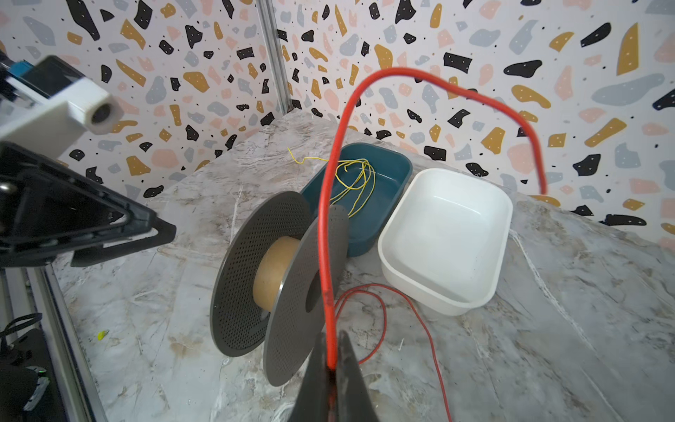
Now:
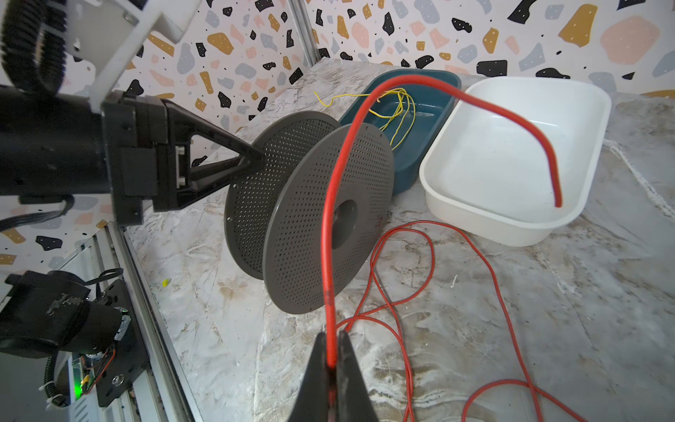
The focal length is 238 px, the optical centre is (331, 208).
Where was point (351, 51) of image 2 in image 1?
[321, 109]
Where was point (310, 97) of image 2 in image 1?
[281, 145]
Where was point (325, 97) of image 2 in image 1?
[295, 148]
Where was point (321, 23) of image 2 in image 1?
[296, 80]
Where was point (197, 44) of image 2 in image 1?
[172, 79]
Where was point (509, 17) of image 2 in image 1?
[448, 120]
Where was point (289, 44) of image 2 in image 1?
[264, 91]
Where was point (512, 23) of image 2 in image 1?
[450, 125]
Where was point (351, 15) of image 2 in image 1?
[325, 82]
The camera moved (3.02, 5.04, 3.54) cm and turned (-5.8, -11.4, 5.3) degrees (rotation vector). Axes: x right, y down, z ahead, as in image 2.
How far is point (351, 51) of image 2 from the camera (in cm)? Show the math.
Same point in image 1: (321, 109)
Lens distortion: small, but non-square pixels can throw off triangulation
Estimated depth: about 68.5 cm
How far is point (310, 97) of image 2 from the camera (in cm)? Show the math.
Same point in image 1: (281, 145)
Lens distortion: small, but non-square pixels can throw off triangulation
Estimated depth: about 63.6 cm
